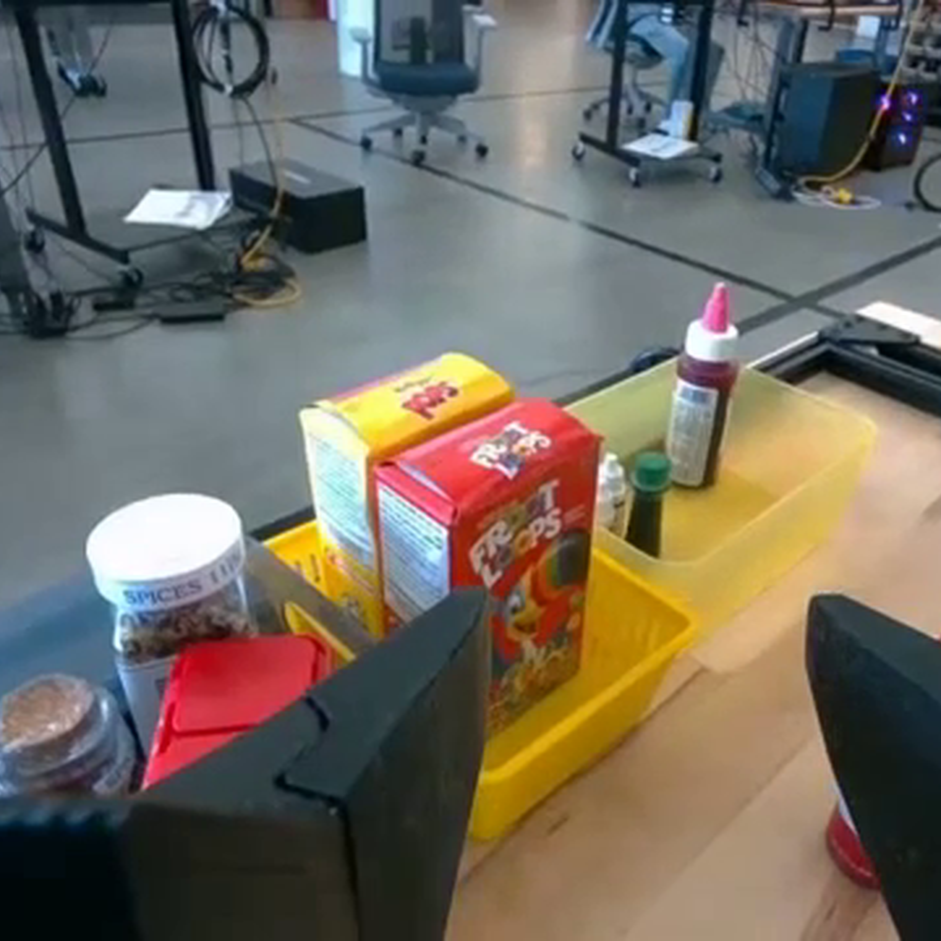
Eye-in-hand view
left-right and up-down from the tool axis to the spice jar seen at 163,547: 13.5 centimeters to the left; 5.1 centimeters down
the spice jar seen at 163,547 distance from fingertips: 19.8 centimeters
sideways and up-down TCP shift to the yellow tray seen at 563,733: 1.5 centimeters to the left; 12.1 centimeters down
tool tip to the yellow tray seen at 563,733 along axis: 14.1 centimeters
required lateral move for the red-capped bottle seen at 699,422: Right
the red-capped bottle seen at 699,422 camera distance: 47.6 centimeters
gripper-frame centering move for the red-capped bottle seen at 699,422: 5.8 centimeters to the right; 7.7 centimeters down
